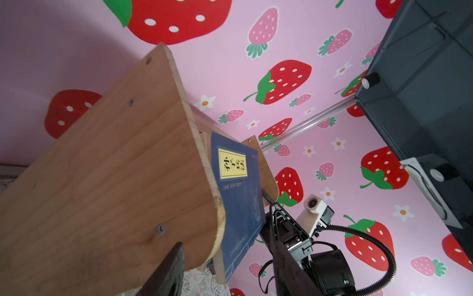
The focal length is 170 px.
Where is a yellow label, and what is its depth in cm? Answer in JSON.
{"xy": [232, 160], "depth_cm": 20.8}
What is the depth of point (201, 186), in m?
0.132
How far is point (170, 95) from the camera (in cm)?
15.6
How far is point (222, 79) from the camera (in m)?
0.418
